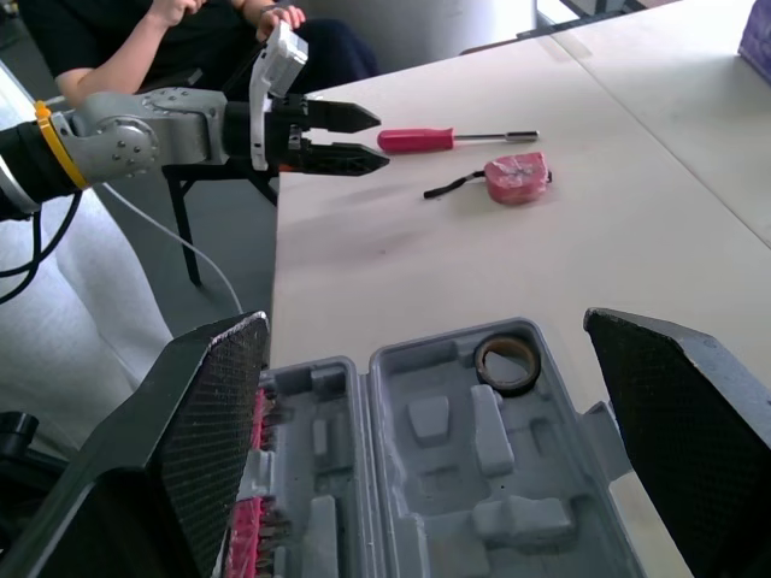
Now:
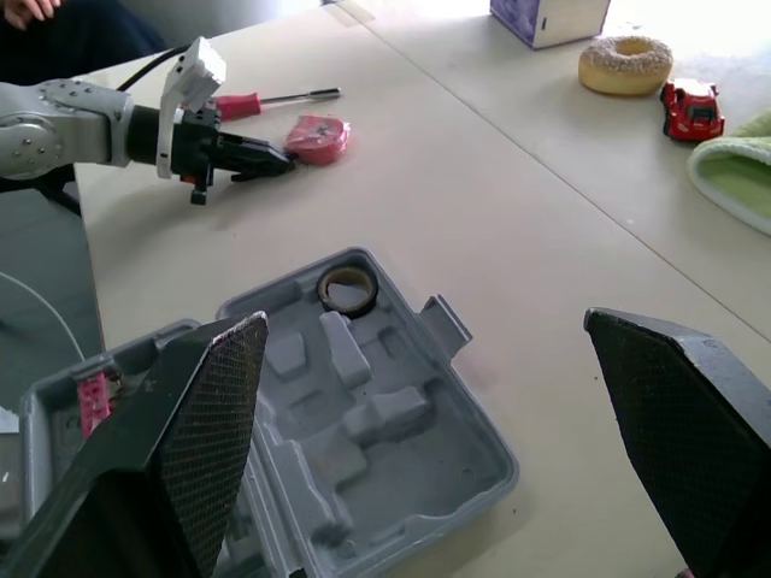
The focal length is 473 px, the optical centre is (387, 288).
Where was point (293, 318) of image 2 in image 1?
[443, 379]
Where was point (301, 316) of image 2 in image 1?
[452, 379]
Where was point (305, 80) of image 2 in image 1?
[504, 119]
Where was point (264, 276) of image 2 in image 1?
[424, 325]
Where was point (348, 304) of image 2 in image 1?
[504, 380]
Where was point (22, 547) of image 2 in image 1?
on the gripper
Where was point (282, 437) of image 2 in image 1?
[407, 507]
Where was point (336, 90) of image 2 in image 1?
[535, 134]
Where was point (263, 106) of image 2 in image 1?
[456, 142]
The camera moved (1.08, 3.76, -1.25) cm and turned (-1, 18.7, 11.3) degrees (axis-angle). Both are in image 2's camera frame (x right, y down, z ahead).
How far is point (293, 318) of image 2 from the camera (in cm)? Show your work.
In image 1: (443, 379)
Lens distortion: small
Without the rotation = (443, 379) rotated by (1, -18.7, -11.3) degrees = (304, 374)
Disparity in y = 374 − 318 = 56 px
Pixels from centre = 374 − 288 = 86 px
Depth = (focal length × move down − pixels from centre × move ahead) ÷ disparity = (473 × 3.76 − 86 × (-1.25)) ÷ 56 = (1778.48 − (-107.5)) ÷ 56 = 1885.98 ÷ 56 = 33.7 cm
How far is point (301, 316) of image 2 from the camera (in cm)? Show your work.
In image 1: (452, 379)
Lens distortion: small
Without the rotation = (452, 379) rotated by (1, -18.7, -11.3) degrees = (313, 372)
Disparity in y = 372 − 316 = 56 px
Pixels from centre = 372 − 288 = 84 px
Depth = (focal length × move down − pixels from centre × move ahead) ÷ disparity = (473 × 3.76 − 84 × (-1.25)) ÷ 56 = (1778.48 − (-105)) ÷ 56 = 1883.48 ÷ 56 = 33.6 cm
